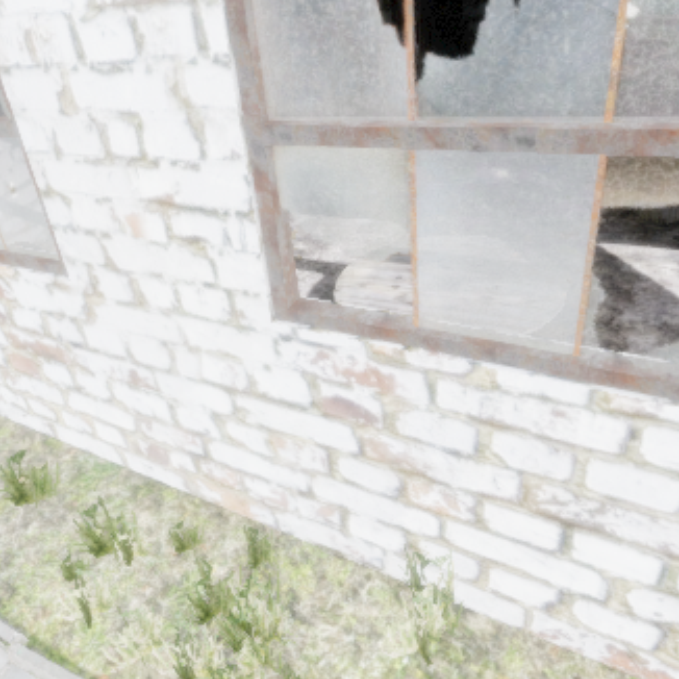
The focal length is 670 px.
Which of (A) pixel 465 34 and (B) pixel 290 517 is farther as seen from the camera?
(A) pixel 465 34

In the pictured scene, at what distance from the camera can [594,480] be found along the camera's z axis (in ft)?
10.6

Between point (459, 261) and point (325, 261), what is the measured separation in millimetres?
2114

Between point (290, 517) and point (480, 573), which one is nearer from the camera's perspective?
point (480, 573)

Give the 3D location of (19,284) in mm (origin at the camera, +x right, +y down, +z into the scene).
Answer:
(-2353, -409, 4545)

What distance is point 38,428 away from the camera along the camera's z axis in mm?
5680

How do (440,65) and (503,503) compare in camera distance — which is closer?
(503,503)

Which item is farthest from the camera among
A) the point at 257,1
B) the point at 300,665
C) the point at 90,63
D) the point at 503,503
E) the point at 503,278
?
the point at 503,278

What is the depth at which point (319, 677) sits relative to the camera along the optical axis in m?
3.80

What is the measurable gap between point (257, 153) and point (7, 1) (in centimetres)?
158

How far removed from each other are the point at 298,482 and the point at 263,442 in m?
0.34

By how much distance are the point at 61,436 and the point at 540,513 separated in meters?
3.98

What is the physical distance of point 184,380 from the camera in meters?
4.24

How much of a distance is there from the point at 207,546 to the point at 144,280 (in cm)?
196

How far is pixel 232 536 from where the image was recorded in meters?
4.65

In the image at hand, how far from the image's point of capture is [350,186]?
878 centimetres

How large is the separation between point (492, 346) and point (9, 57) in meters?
2.93

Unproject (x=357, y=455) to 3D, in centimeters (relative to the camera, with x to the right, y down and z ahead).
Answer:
(7, 65, 386)

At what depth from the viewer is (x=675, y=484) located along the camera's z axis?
305cm

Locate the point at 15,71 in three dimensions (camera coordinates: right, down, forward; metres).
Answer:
(-1.79, -1.48, 3.42)

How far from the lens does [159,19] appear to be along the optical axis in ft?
9.42

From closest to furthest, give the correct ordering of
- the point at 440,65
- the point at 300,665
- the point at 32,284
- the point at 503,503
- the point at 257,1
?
the point at 257,1 → the point at 503,503 → the point at 300,665 → the point at 32,284 → the point at 440,65

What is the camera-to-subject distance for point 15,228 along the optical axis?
7.84 metres
